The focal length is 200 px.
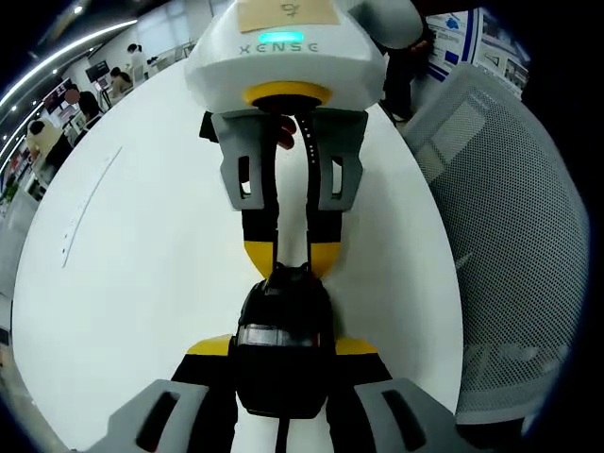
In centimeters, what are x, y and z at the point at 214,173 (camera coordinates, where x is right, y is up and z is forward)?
(-10.2, 8.7, 23.8)

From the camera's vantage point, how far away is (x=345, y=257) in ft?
0.58

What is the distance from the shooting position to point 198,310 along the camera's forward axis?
0.16 meters

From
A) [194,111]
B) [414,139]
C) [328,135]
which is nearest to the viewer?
[328,135]

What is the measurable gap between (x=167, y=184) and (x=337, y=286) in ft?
0.85

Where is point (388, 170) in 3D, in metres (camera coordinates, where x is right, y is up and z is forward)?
(0.120, 0.087, 0.221)

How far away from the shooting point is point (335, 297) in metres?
0.16

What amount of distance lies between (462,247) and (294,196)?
20.1cm

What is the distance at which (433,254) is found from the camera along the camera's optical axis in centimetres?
16.9

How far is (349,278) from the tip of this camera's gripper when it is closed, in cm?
7.4

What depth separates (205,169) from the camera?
24.4 cm

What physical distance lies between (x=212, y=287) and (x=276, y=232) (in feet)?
0.28

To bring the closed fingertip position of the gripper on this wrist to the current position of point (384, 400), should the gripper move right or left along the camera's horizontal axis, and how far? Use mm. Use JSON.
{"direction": "right", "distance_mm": 26}

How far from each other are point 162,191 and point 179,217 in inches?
2.76

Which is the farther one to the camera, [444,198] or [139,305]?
[444,198]

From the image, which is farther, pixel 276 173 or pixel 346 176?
pixel 276 173

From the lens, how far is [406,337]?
5.48 inches

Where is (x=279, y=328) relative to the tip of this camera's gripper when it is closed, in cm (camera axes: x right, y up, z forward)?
(-0.9, 2.1, -3.7)

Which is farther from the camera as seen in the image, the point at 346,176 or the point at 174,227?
the point at 174,227

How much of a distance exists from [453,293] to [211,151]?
0.36 m

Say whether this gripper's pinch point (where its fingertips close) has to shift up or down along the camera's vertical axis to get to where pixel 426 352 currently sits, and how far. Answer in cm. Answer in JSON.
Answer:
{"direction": "down", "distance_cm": 4.3}

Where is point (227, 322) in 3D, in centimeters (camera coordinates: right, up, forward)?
(-5.6, -7.2, 15.7)

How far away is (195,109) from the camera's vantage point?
0.35m

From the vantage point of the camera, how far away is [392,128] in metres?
0.26

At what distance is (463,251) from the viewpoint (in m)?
0.16

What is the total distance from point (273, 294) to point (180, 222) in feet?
0.57

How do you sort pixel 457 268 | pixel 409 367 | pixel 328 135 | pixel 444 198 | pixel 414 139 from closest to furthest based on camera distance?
pixel 328 135, pixel 409 367, pixel 457 268, pixel 444 198, pixel 414 139
